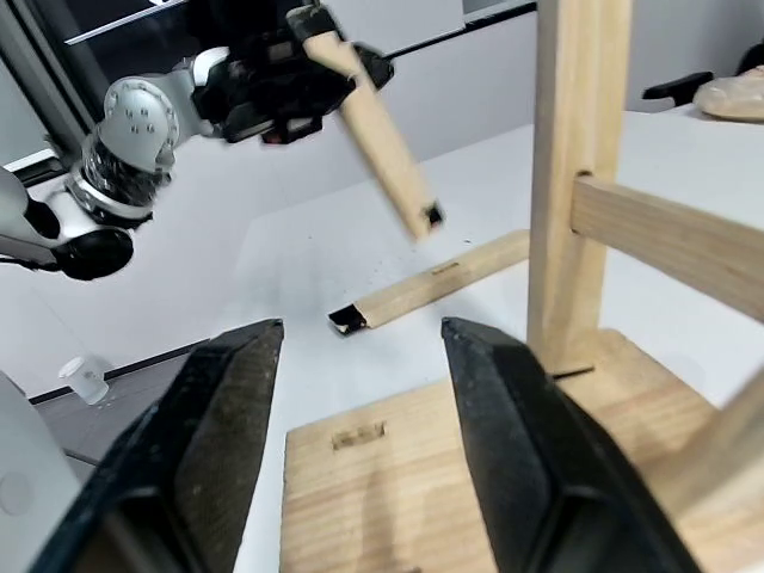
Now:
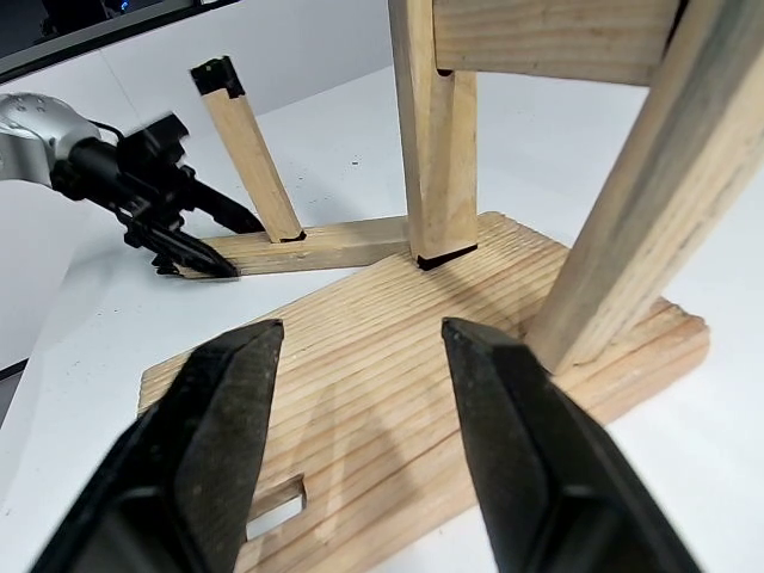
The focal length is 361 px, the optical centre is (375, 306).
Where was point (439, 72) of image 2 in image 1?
[573, 231]
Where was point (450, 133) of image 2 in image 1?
[577, 276]
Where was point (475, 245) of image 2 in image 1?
[592, 367]
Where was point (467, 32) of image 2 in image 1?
[605, 216]
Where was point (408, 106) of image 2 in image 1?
[540, 253]
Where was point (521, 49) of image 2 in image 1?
[657, 250]
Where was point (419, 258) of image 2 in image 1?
hidden
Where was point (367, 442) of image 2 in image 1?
[482, 555]
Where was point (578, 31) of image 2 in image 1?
[714, 262]
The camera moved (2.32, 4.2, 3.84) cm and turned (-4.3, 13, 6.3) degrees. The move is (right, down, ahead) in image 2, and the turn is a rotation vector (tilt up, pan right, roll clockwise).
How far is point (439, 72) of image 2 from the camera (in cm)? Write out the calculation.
Same point in image 1: (573, 231)
Lens distortion: small
Corrected for the turn = (573, 231) rotated by (4.3, -13, -6.3) degrees = (470, 194)
Shift in y = 194 − 72 = 122 px
Pixels from centre = 194 − 306 = -112 px
Depth = (focal length × move down − pixels from centre × move ahead) / shift = (361 × 4.2 − (-112) × 3.84) / 122 = (1516.2 − (-430.08)) / 122 = 1946.28 / 122 = 16.0 cm
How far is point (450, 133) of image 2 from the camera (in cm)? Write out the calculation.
Same point in image 1: (577, 276)
Lens distortion: small
Corrected for the turn = (577, 276) rotated by (4.3, -13, -6.3) degrees = (476, 236)
Shift in y = 236 − 133 = 103 px
Pixels from centre = 236 − 306 = -70 px
Depth = (focal length × move down − pixels from centre × move ahead) / shift = (361 × 4.2 − (-70) × 3.84) / 103 = (1516.2 − (-268.8)) / 103 = 1785 / 103 = 17.3 cm
